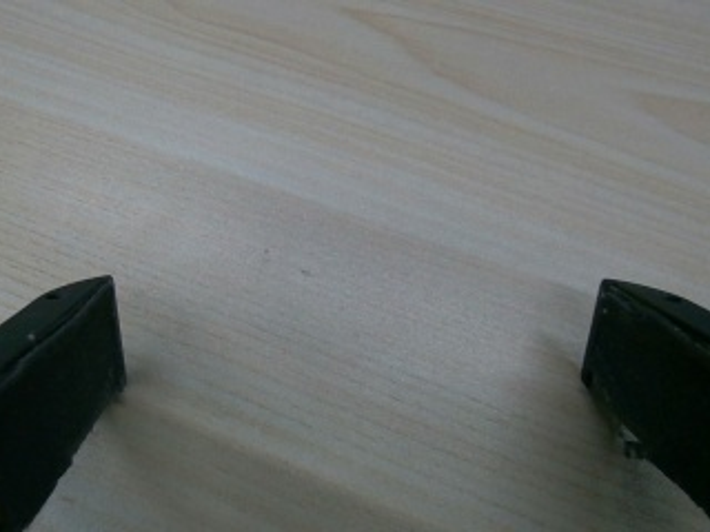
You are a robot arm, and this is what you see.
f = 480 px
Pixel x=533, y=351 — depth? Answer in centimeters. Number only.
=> 11.0
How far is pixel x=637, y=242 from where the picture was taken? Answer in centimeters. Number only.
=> 12.6
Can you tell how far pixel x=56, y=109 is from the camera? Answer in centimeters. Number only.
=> 12.8
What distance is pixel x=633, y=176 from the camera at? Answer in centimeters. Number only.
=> 13.5
